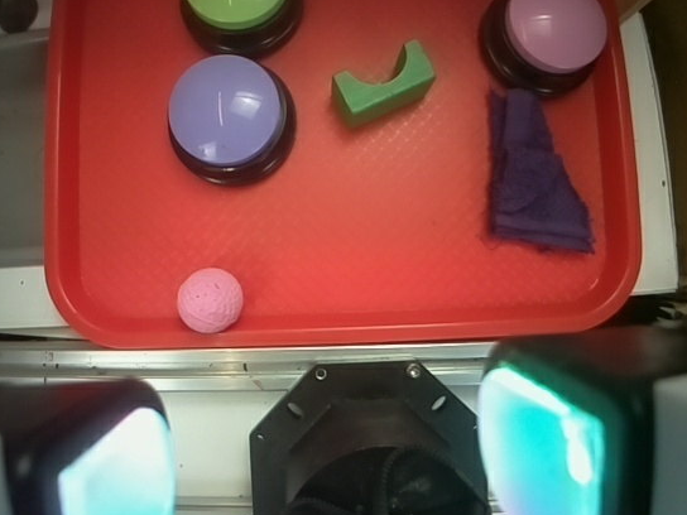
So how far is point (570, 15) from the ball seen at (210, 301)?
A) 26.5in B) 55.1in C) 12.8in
C) 12.8in
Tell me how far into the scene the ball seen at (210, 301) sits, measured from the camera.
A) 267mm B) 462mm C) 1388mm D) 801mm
A) 267mm
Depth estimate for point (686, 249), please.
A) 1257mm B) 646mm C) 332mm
C) 332mm
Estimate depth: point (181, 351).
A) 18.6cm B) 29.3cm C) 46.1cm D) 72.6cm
B) 29.3cm
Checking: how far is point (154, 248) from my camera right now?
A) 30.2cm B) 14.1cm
A) 30.2cm
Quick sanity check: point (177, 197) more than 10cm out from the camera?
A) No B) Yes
B) Yes
